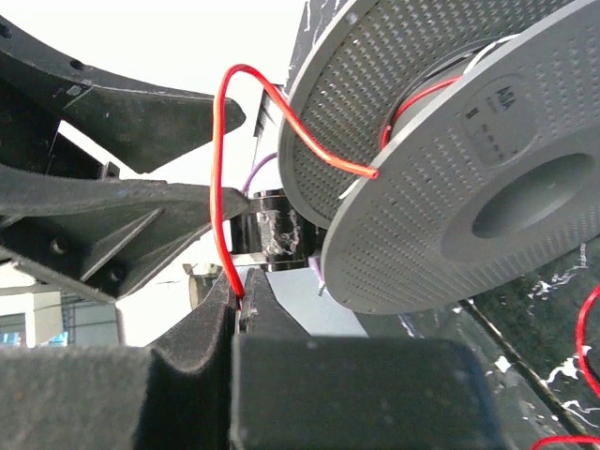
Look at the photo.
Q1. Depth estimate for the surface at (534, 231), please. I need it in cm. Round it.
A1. 22

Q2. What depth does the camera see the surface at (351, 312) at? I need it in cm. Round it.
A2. 50

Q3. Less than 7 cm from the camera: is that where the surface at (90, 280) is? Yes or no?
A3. no

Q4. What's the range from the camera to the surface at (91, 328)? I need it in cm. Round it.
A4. 227

